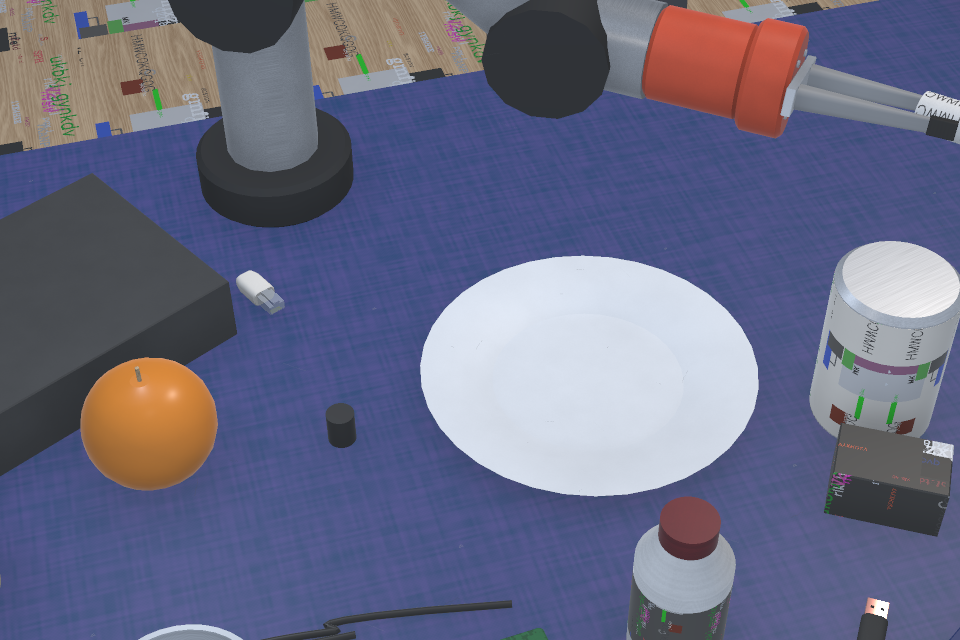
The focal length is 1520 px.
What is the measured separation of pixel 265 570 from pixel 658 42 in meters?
0.419

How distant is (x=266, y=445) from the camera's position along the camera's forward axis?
930mm

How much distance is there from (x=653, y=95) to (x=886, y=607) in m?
0.369

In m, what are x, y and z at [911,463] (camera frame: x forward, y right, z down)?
(0.868, 0.246, 0.082)

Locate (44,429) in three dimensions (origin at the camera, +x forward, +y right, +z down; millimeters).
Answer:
(919, -263, 66)

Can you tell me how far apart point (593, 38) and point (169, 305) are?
1.047 ft

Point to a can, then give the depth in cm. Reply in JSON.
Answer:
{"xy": [885, 339], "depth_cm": 85.7}

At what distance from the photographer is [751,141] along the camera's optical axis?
115.0 centimetres

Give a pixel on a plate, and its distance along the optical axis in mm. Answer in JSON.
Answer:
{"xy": [589, 375], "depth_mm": 966}

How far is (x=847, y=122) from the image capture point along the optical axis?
116.6 cm

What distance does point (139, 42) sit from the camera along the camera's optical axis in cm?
294.0

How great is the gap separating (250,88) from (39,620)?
1.250ft

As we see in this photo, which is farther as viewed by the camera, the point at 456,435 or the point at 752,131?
the point at 752,131

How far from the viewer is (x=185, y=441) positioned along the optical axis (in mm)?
867

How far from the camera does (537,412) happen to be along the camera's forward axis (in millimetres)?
943

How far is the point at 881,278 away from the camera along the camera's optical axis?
872mm

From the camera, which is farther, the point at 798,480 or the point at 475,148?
the point at 475,148

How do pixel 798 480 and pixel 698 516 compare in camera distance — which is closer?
pixel 698 516

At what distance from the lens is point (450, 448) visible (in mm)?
927
